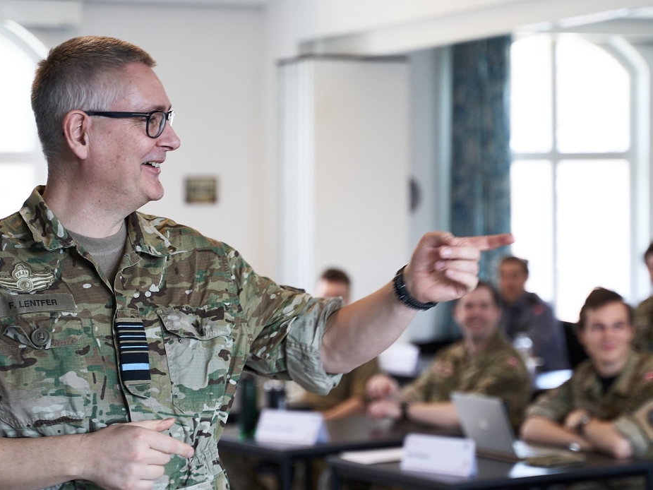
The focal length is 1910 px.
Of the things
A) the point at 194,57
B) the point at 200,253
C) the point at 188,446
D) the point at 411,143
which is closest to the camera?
the point at 188,446

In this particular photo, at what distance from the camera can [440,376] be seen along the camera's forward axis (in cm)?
1002

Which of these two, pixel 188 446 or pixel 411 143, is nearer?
pixel 188 446

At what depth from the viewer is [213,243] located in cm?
362

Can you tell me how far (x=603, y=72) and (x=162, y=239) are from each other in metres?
13.9

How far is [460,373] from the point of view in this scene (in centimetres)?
989

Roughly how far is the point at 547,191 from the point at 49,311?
14168 mm

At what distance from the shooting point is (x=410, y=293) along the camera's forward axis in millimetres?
3333

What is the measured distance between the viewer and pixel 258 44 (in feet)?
46.0

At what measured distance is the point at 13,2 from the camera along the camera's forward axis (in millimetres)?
5579

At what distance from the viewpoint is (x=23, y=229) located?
3.31m

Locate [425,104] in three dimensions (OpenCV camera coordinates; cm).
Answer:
(87, -123, 1674)

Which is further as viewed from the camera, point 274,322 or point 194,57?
point 194,57

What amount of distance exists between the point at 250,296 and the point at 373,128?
9368 mm

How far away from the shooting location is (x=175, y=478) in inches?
126

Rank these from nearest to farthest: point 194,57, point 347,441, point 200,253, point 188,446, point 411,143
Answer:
1. point 188,446
2. point 200,253
3. point 347,441
4. point 194,57
5. point 411,143

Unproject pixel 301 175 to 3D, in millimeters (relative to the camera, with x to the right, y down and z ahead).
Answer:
(-174, -477, 13105)

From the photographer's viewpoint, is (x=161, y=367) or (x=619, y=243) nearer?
(x=161, y=367)

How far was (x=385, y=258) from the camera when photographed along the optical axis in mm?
13090

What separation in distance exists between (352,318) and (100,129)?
58 cm

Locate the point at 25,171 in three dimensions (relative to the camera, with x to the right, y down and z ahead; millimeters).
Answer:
(-930, -226, 5883)

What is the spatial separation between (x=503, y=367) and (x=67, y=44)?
6226 mm

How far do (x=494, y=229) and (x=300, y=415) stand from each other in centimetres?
835
